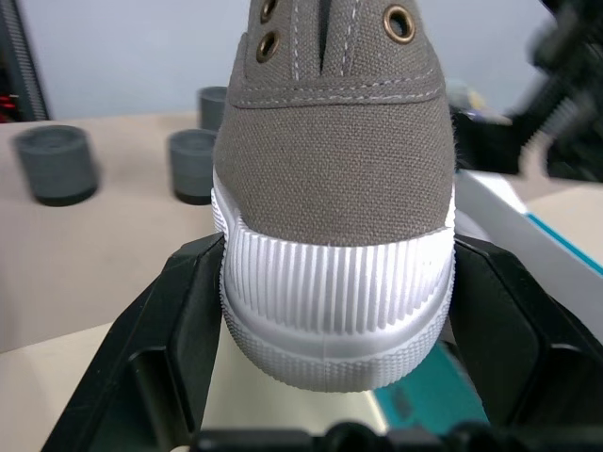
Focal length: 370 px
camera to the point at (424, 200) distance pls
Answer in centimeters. 7
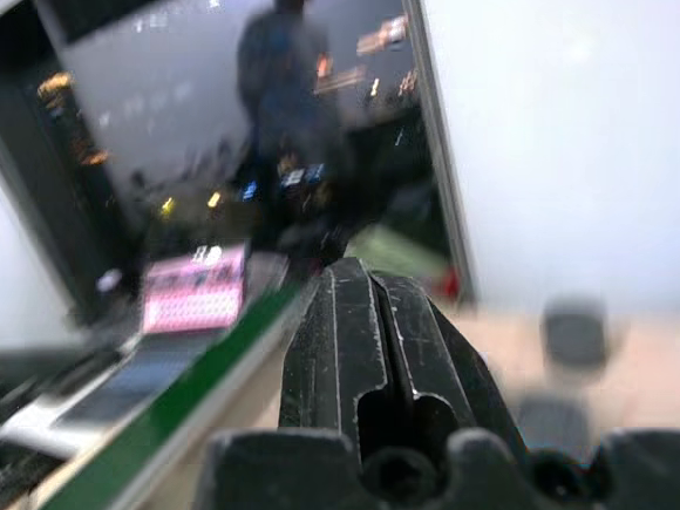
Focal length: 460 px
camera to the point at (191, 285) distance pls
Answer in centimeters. 104
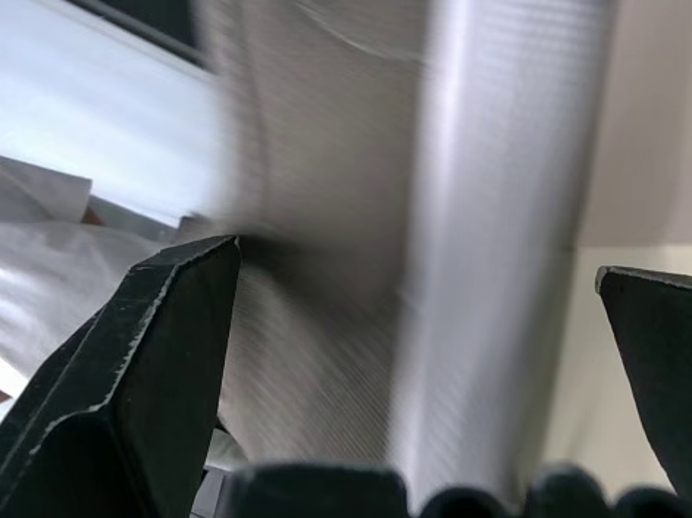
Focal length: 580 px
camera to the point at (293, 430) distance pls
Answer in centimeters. 10
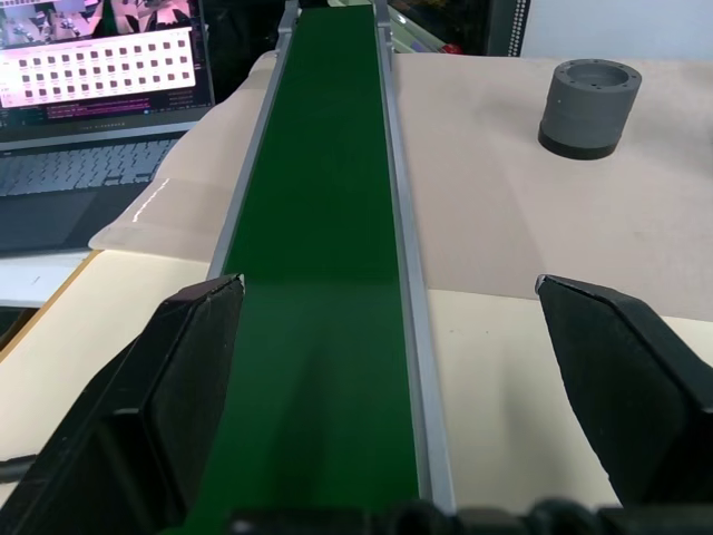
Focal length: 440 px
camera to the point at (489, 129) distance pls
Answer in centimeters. 40
